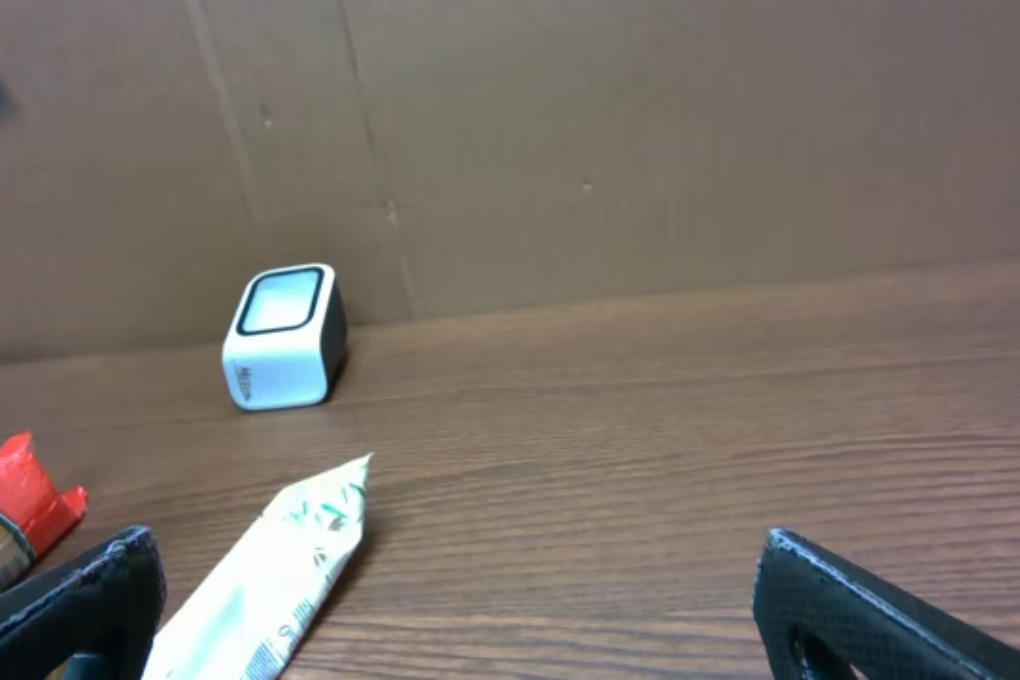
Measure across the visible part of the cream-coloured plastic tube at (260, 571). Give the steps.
True span ~ 5.3 cm
Endpoints: (231, 547), (312, 616)
Span in pixels = sqrt((312 - 231)**2 + (616 - 547)**2) = 106 px
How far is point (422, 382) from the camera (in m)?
0.53
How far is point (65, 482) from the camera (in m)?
0.49
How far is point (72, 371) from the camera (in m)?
0.70
